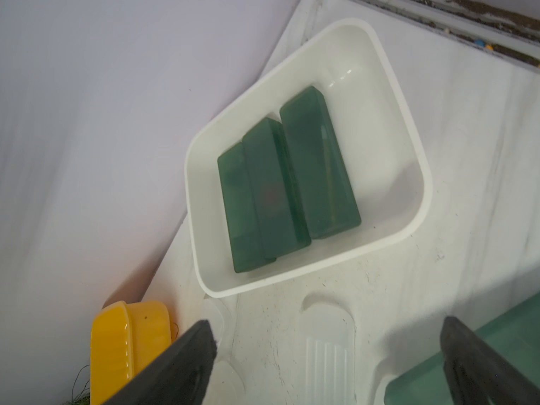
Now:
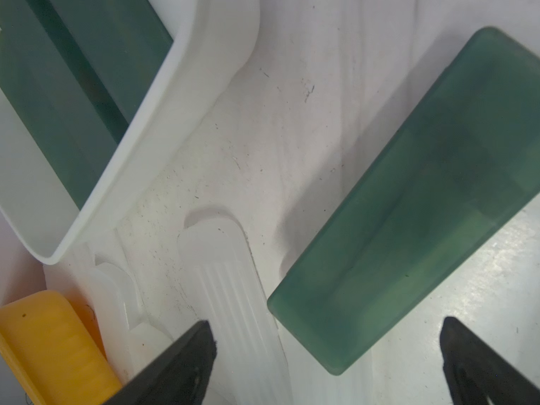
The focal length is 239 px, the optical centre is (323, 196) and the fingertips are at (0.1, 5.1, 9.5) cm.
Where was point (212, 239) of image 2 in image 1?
[334, 324]
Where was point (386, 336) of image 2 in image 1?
out of view
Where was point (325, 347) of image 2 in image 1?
out of view
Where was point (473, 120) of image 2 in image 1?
out of view
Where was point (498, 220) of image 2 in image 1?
out of view
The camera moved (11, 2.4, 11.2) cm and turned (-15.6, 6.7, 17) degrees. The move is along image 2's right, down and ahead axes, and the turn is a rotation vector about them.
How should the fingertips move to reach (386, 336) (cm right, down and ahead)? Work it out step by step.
Same point in image 1: out of view, so can't triangulate
Depth ≈ 19.8 cm
Right of the camera ≈ 5.2 cm
Down from the camera ≈ 10.9 cm
From the fingertips = (right, down, depth) - fingertips = (5.2, 10.9, 19.8) - (0.1, 5.1, 9.5) = (5.1, 5.8, 10.3) cm
If I closed now, would that point be between the fingertips? no
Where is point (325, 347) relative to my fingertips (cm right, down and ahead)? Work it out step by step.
Same point in image 1: out of view, so can't triangulate
Depth ≈ 16.2 cm
Right of the camera ≈ 0.1 cm
Down from the camera ≈ 9.6 cm
From the fingertips = (right, down, depth) - fingertips = (0.1, 9.6, 16.2) - (0.1, 5.1, 9.5) = (0.0, 4.5, 6.7) cm
If I closed now, would that point be between the fingertips? no
